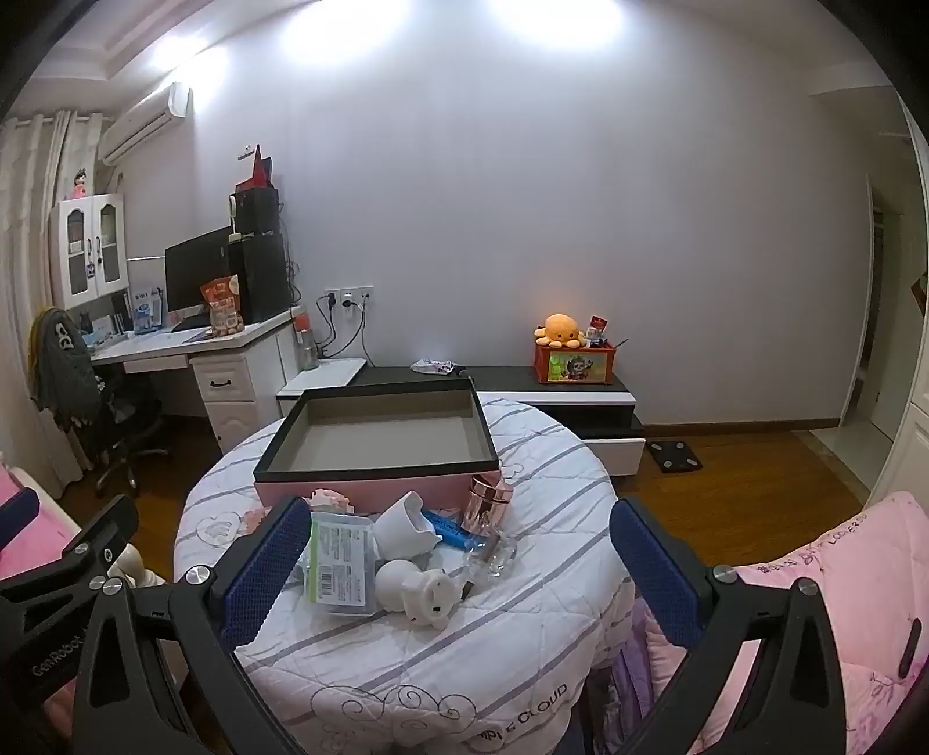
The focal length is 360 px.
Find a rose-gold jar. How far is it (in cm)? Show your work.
Position in the image: (488, 502)
Endpoints: (468, 502), (505, 511)
Span in pixels = sqrt((505 - 468)^2 + (511 - 502)^2) = 38 px
Actual span ≈ 3.7 cm
Depth = focal length * actual span / span in pixels = 360 * 3.7 / 38 = 35.1 cm
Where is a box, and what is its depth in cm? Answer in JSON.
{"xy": [556, 365], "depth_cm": 143.1}
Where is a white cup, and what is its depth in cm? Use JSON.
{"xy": [404, 533], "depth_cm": 28.9}
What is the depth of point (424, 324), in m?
1.614
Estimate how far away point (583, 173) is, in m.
1.283
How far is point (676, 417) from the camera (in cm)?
173.2
